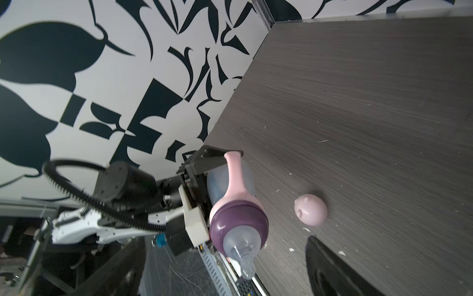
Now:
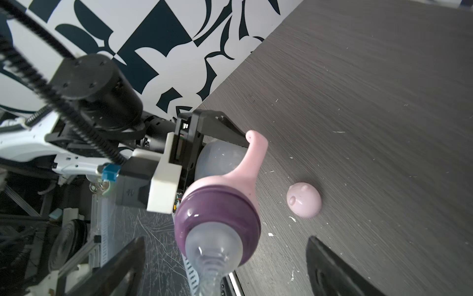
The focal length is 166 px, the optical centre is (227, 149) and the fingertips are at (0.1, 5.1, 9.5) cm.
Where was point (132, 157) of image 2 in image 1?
[167, 222]
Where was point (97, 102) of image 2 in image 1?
[123, 196]
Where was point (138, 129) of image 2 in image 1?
[157, 195]
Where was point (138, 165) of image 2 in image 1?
[173, 225]
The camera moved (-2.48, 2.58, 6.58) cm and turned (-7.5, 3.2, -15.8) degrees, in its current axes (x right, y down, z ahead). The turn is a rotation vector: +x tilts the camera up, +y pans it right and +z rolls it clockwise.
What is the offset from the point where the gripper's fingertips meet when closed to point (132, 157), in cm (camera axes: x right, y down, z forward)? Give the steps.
In image 1: (167, 222)
Lens distortion: small, but non-square pixels can throw off triangulation
Estimated depth ≈ 14.5 cm
Right of the camera = (x - centre x) · depth / focal length = (132 - 227) · 14.5 / 166 = -8.3 cm
Down from the camera = (y - centre y) · depth / focal length = (157 - 149) · 14.5 / 166 = 0.7 cm
From the fingertips = (right, down, depth) - fingertips = (-8.3, 0.7, 14.5) - (0.1, 5.1, 9.5) = (-8.4, -4.4, 5.0) cm
Is that point where the fingertips would close? no
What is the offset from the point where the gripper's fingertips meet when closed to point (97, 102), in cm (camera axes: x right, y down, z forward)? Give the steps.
In image 1: (123, 196)
Lens distortion: small, but non-square pixels can throw off triangulation
Estimated depth ≈ 16.5 cm
Right of the camera ≈ -13.0 cm
Down from the camera ≈ -4.3 cm
From the fingertips = (right, down, depth) - fingertips = (-13.0, -4.3, 16.5) - (0.1, 5.1, 9.5) = (-13.1, -9.4, 7.0) cm
Is that point where the fingertips would close? no
